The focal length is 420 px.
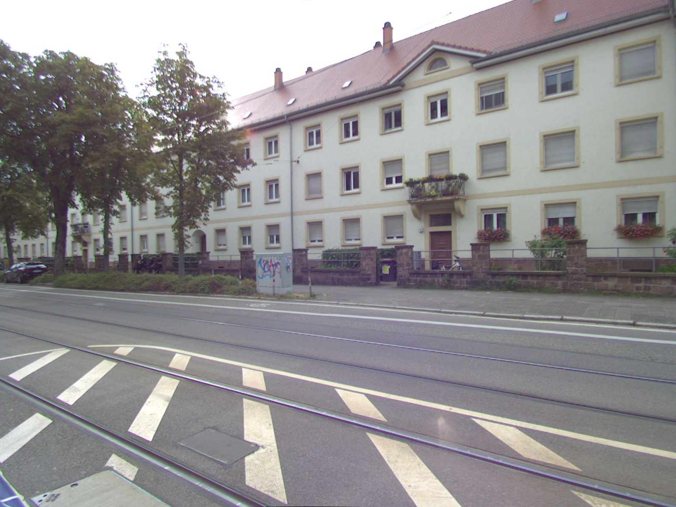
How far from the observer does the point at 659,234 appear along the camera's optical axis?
1716 cm

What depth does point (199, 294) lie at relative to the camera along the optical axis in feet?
53.1

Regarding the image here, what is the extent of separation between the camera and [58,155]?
22742 millimetres

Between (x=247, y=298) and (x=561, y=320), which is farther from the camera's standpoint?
(x=247, y=298)

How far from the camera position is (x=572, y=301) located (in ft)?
38.6

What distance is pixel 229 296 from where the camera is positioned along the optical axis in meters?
15.5

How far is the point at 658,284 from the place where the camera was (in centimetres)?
1230

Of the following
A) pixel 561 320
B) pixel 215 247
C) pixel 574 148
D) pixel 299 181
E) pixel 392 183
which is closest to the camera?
pixel 561 320

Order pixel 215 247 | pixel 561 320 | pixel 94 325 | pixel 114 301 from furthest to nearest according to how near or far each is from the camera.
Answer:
pixel 215 247, pixel 114 301, pixel 561 320, pixel 94 325

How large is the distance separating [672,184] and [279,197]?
65.7 ft

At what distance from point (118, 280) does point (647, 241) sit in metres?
23.2

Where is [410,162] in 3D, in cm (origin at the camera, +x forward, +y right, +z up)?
(2285, 382, 475)

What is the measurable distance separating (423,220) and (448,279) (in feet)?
24.2

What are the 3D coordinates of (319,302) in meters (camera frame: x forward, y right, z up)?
(13.31, -0.61, -1.51)

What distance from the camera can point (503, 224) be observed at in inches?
976

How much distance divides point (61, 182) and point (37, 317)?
15.7m

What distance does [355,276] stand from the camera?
17.8m

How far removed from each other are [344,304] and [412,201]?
1064cm

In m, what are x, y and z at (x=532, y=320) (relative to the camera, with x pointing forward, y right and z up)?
(9.09, 4.03, -1.36)

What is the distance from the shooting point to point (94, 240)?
42.8 metres

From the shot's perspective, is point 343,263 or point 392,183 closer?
point 343,263

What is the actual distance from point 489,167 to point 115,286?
742 inches

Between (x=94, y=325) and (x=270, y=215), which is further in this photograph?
(x=270, y=215)
